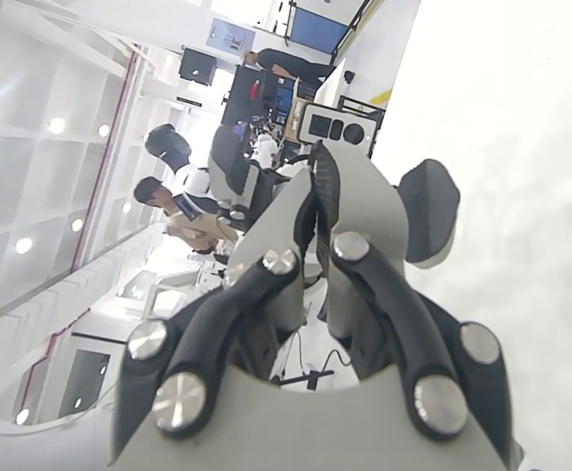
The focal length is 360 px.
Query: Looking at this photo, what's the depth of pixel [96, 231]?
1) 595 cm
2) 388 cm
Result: 1
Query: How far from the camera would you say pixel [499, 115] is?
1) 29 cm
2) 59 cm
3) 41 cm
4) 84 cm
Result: 1
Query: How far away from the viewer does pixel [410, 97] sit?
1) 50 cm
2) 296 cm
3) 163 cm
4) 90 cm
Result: 1
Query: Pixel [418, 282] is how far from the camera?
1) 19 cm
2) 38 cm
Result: 2
